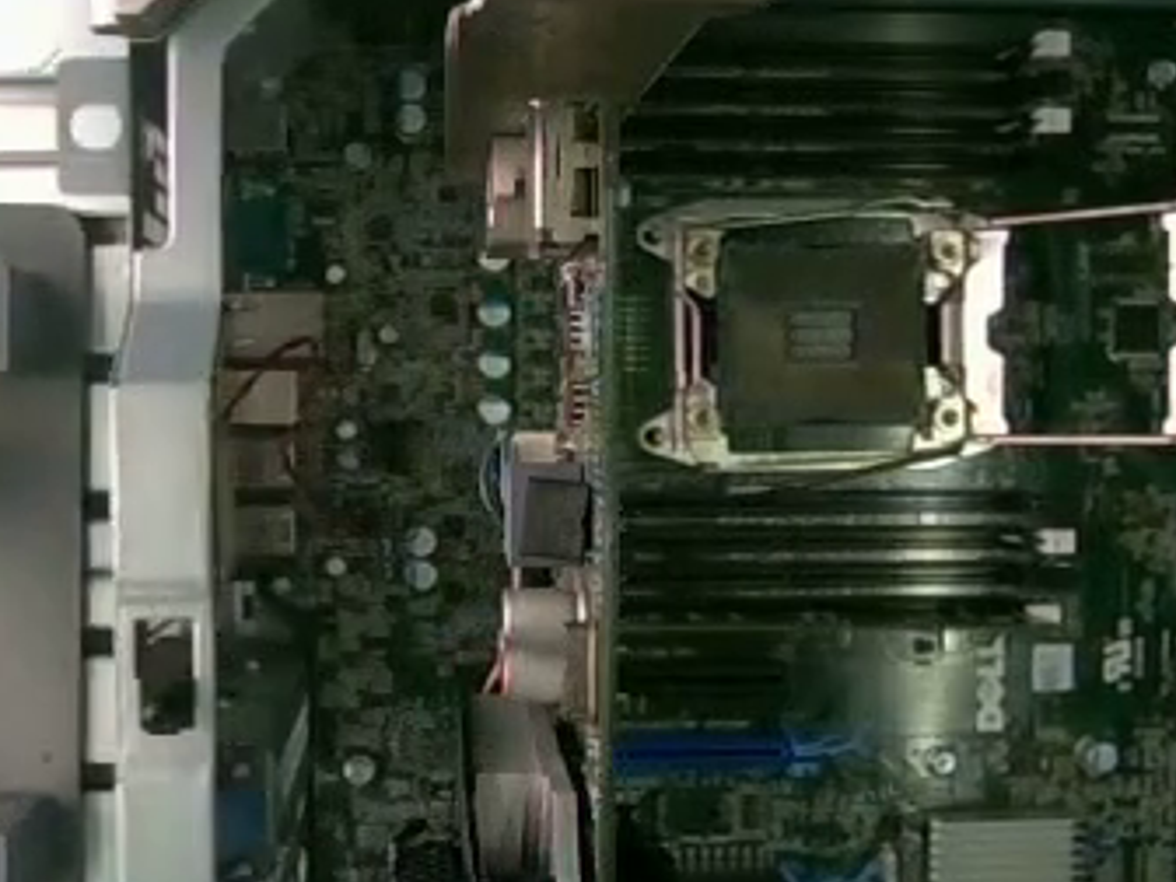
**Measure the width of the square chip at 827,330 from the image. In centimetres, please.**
5.8 centimetres

